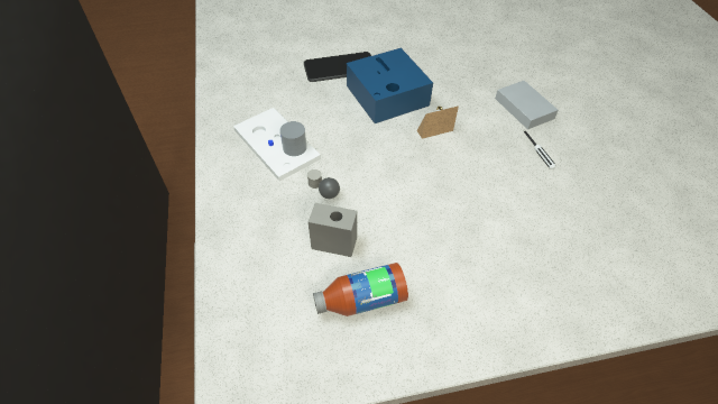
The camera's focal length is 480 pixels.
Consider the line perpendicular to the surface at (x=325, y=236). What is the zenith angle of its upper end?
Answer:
Around 90°
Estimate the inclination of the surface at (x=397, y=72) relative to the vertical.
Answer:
Around 90°
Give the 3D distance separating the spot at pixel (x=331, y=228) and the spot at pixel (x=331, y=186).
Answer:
Around 11.7 centimeters
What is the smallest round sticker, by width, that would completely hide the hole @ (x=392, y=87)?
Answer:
Around 2.7 centimeters
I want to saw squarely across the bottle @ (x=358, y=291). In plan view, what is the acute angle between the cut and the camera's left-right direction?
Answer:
Around 73°
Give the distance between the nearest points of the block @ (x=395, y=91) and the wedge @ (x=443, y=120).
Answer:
Around 5.2 centimeters
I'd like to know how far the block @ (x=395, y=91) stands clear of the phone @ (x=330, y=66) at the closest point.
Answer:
Around 1.3 centimeters
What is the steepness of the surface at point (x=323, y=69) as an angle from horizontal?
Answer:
Around 0°
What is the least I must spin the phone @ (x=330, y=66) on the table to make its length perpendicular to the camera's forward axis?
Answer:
Around 14°
